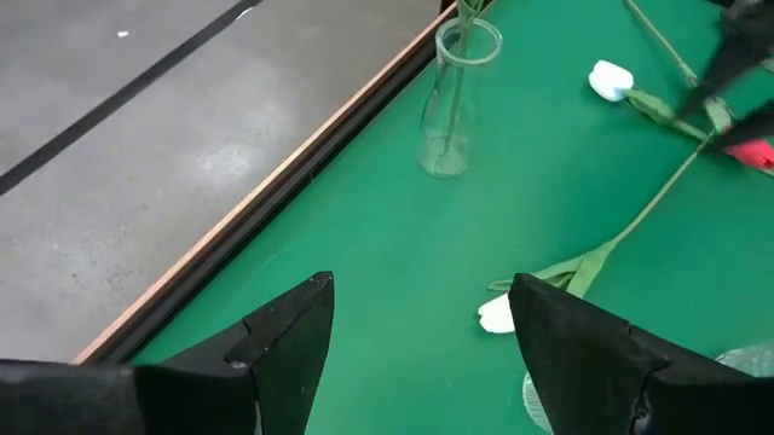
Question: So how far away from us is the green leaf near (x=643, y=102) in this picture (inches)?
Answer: 16.3 inches from the camera.

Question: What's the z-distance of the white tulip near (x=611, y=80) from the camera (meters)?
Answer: 0.423 meters or so.

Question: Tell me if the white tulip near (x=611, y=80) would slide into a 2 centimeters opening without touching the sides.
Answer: Nope

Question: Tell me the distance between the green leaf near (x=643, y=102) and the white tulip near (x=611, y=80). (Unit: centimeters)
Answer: About 4.1 centimeters.

